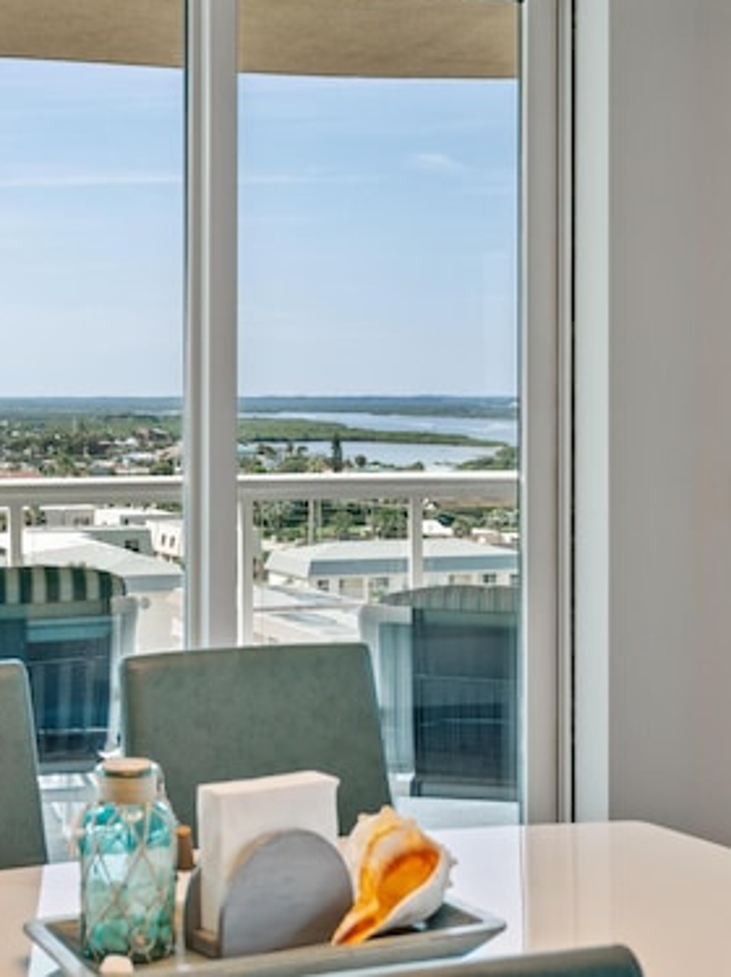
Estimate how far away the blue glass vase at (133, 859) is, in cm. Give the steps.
Opposite edges: (127, 757), (127, 959)
Actual size ~ 20.8 cm
Size in pixels = 959 - 757 = 202 px
Focal length ~ 1640 px
Depth = focal length * actual size / size in pixels = 1640 * 20.8 / 202 = 168.9 cm
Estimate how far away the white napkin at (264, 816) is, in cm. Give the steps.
Opposite edges: (215, 782), (215, 932)
Actual size ~ 15.8 cm
Size in pixels = 932 - 782 = 150 px
Depth = focal length * actual size / size in pixels = 1640 * 15.8 / 150 = 172.7 cm
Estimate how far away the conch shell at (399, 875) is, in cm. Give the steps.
Opposite edges: (387, 806), (387, 933)
Actual size ~ 13.8 cm
Size in pixels = 933 - 806 = 127 px
Depth = focal length * actual size / size in pixels = 1640 * 13.8 / 127 = 178.2 cm
